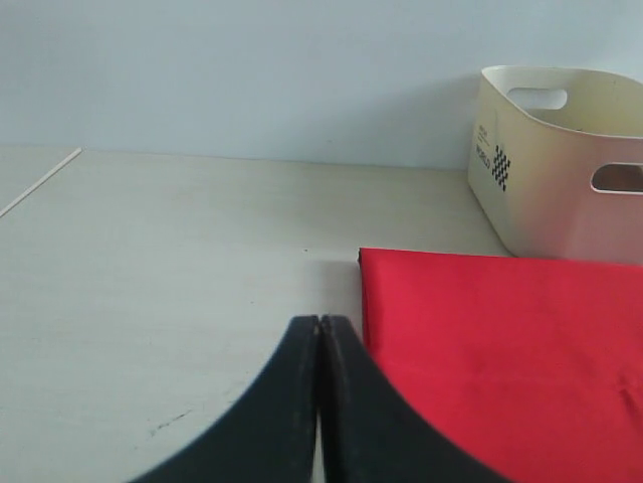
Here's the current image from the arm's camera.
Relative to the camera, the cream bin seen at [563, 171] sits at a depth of 16.9 inches.
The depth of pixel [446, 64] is 24.4 inches.
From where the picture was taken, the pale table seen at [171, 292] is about 17.5 inches away.
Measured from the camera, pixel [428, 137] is 26.4 inches away.
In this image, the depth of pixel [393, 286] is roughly 17.0 inches.
